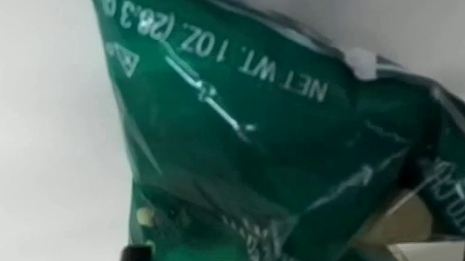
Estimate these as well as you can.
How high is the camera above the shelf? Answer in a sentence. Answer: The lens's height over the shelf is 12.7 centimeters.
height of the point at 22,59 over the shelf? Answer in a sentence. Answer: Relative to the shelf, the height of the point at 22,59 is 0.0 centimeters.
